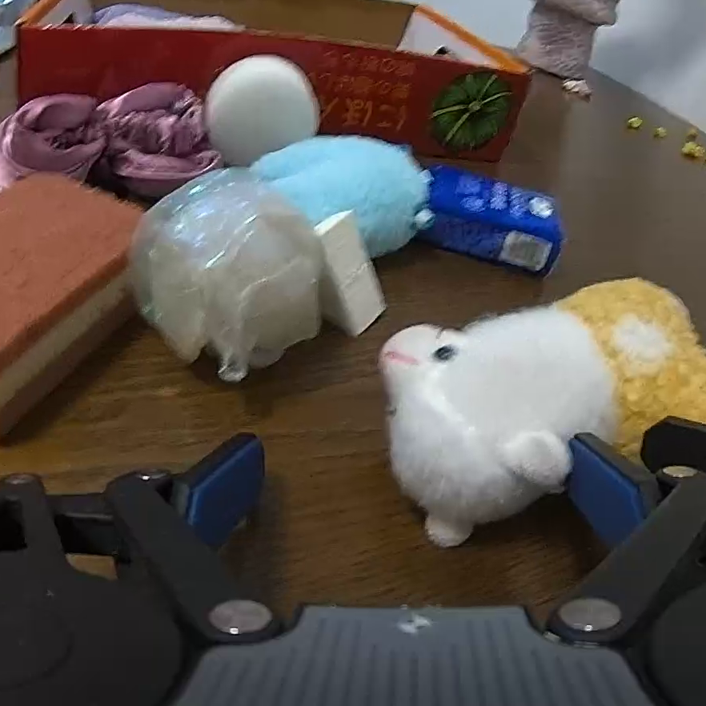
The blue plush toy, when compared with the white-and-yellow plush hamster in the photo, sits on the left.
The vertical direction in the picture that takes the white-and-yellow plush hamster to the red cardboard box located at (339, 90) is up.
The white ball, compared to the white-and-yellow plush hamster, appears on the left side in the image.
If the white-and-yellow plush hamster were picked up and set down at the red cardboard box located at (339, 90), it would have traveled across the image to the left.
If the white block located at (353, 274) were picked up and set down at the white-and-yellow plush hamster, it would have traveled across the image to the right.
